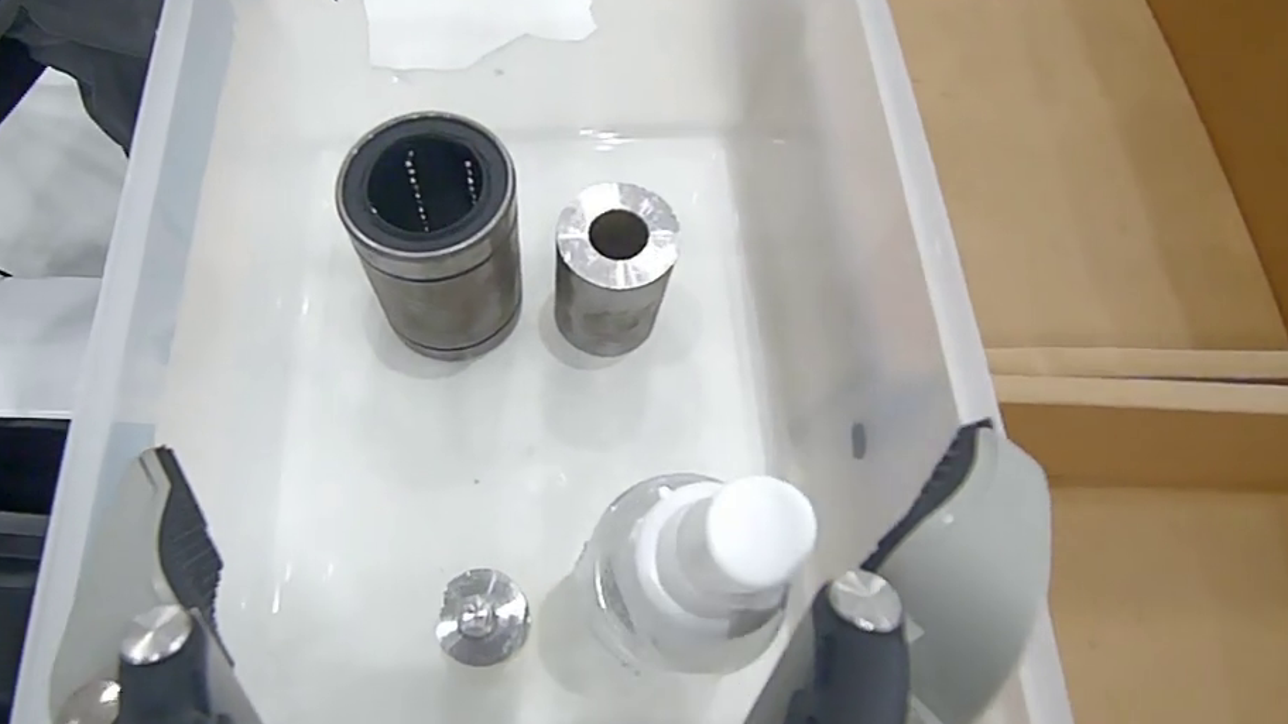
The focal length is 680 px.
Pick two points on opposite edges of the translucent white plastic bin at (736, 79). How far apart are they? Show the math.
Actual size ~ 19.6 cm
Opposite edges: (91, 337), (987, 377)
Size in pixels = sqrt((987 - 91)**2 + (377 - 337)**2) = 897 px
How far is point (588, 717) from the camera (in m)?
0.21
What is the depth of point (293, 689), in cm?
21.4
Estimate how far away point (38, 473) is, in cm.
54.3
